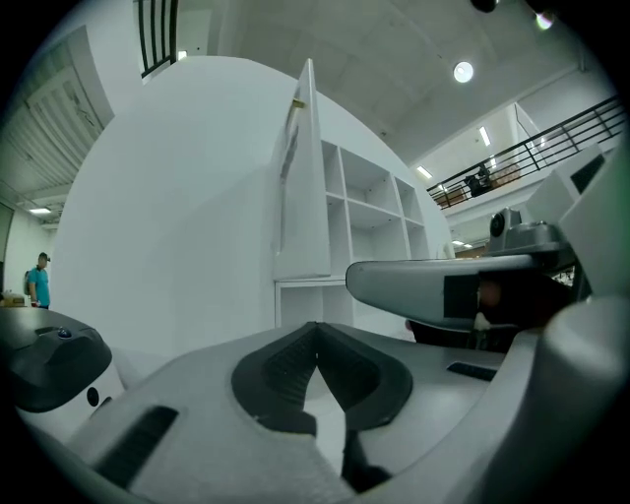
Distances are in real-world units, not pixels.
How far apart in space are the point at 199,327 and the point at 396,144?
5840 millimetres

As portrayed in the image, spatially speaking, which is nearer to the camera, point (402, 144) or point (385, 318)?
point (385, 318)

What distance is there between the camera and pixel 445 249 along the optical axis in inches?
59.42

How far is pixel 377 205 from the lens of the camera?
2.938 ft

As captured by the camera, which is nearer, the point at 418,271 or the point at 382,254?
the point at 418,271

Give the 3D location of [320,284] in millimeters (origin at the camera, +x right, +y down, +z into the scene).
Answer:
(14, 109, 457)

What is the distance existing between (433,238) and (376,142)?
4.067 ft

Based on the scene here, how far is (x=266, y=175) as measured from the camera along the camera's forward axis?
0.692 m

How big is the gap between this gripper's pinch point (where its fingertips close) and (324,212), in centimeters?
9.8

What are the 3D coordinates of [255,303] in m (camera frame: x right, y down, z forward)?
(-0.246, 0.219, 0.563)

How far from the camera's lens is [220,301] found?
51.0 cm

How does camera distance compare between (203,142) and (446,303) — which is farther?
(203,142)

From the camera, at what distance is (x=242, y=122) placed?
69.0cm

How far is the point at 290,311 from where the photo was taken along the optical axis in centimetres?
61.0

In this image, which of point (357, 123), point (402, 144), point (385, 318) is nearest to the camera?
point (385, 318)

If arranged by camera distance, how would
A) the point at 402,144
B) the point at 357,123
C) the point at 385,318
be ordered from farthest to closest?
the point at 402,144 > the point at 357,123 > the point at 385,318

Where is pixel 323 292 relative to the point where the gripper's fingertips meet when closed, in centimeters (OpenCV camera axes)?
(2.8, 14.8, 57.3)

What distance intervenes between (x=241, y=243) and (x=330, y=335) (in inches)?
23.68

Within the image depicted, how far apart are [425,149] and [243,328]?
17.848 ft

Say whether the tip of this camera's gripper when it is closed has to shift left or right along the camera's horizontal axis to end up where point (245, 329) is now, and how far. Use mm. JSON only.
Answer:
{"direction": "left", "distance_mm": 291}

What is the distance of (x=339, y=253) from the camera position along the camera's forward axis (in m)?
0.593

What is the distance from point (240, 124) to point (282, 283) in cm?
96.7

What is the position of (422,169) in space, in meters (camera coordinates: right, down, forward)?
(3.706, -2.794, 4.124)

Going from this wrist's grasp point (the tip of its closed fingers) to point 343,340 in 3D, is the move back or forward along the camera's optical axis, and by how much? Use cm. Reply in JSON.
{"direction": "back", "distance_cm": 3.1}

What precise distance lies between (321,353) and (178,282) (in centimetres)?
64.6

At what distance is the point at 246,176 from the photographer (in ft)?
2.122

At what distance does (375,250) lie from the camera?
89.8cm
